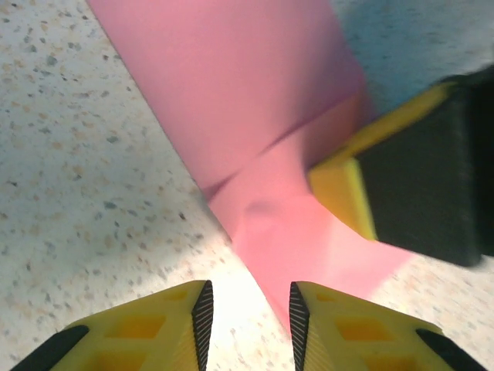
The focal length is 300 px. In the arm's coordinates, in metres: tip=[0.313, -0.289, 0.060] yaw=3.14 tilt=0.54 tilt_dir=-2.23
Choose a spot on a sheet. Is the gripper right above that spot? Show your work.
Sheet: at (231, 100)
Going straight down, the gripper lands at: (216, 255)
Offset right in the image ≈ 0.007 m
Offset up in the image ≈ 0.069 m
Image right, in the arm's axes = (cos(yaw), sin(yaw)) = (cos(3.14), sin(3.14)) = (-1.000, 0.002)
Image up, in the arm's axes = (-sin(yaw), cos(yaw)) = (-0.002, -1.000)
Move = offset right * image right + offset up * image up = 0.007 * (-1.000, 0.002) + 0.069 * (-0.002, -1.000) = (-0.007, -0.069) m
New position = tip + move = (0.313, -0.289) + (-0.007, -0.069) = (0.306, -0.358) m
Distance to move = sqrt((-0.007)^2 + (-0.069)^2) = 0.069 m
Lined up (within 0.02 m)? 0.069 >= 0.02, so no
